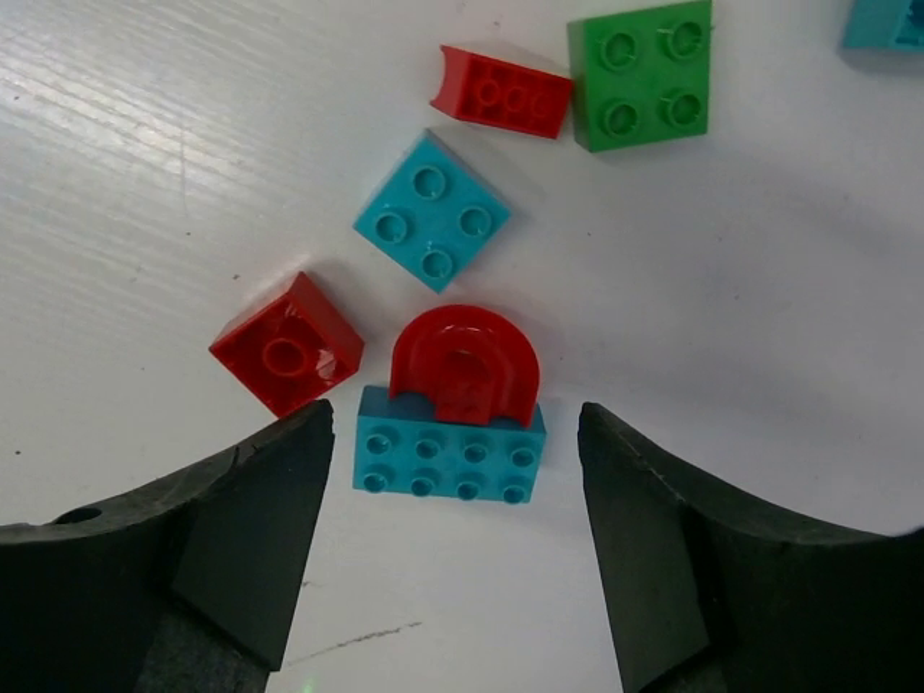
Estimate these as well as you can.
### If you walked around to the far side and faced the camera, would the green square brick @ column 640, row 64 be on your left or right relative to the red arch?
left

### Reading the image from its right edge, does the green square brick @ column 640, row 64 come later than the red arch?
no

